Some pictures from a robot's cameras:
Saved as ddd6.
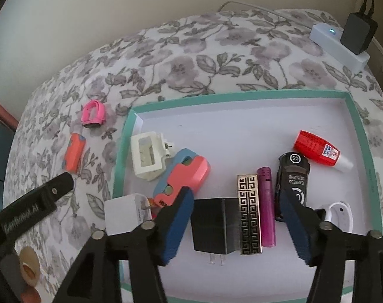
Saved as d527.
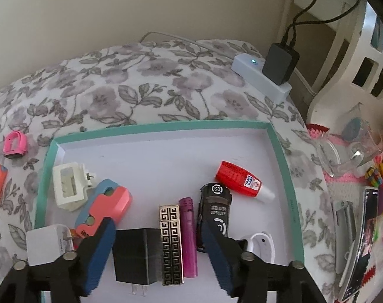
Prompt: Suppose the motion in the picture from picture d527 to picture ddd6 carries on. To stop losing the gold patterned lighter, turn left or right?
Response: Right.

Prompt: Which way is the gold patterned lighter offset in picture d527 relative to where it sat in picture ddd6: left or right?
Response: Left.

